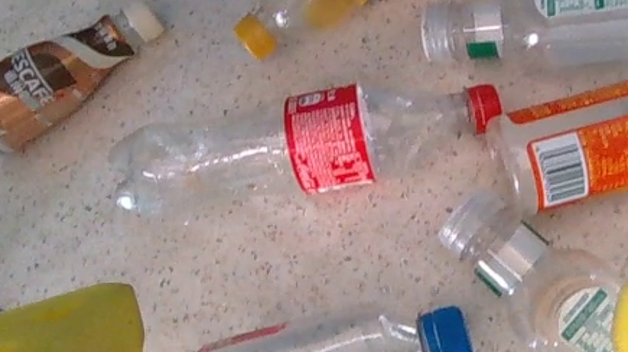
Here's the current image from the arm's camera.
An arrow in the image starts at the brown bottle at column 5, row 107 and ends at the red cap at column 485, row 107. Ignoring vertical movement, which way does it point, right or left?
right
Suppose a half-photo thumbnail must include the brown bottle at column 5, row 107. Which half, left or right, should it show?
left
